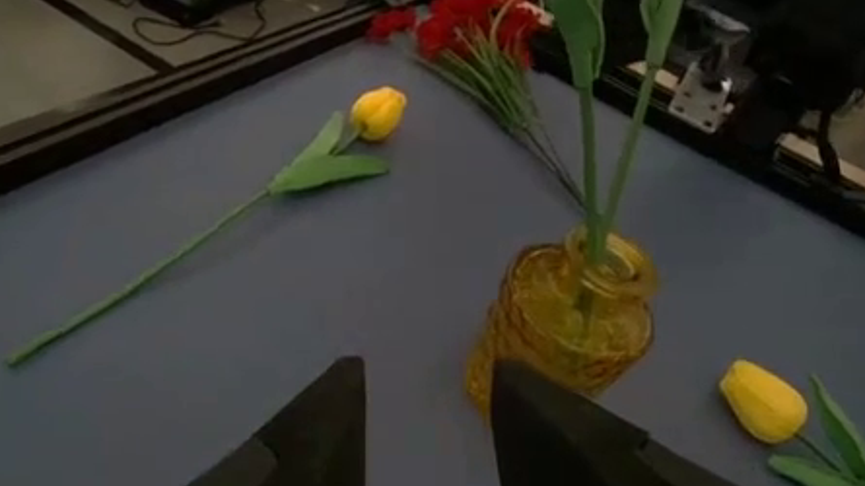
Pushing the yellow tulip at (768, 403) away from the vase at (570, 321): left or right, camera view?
right

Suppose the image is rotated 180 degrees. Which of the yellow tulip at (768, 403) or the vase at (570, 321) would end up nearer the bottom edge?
the vase

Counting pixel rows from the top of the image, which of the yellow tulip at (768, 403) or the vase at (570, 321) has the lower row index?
the vase

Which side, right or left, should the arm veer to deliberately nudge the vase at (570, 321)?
right

